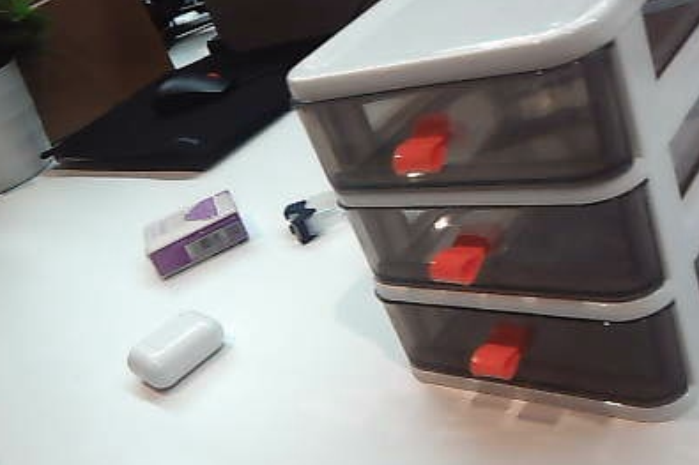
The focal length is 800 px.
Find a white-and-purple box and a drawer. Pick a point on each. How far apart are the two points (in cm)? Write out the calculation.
White-and-purple box: at (204, 230), depth ~ 59.4 cm
Drawer: at (629, 363), depth ~ 30.5 cm
Offset in the image plane ~ 20.6 cm
Depth offset = 59.4 - 30.5 = 28.9 cm
Total distance = sqrt(offset in the image plane**2 + depth offset**2) = sqrt(20.6**2 + 28.9**2) = 35.5 cm
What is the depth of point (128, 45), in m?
1.13
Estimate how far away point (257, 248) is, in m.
0.59
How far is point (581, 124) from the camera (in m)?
0.26
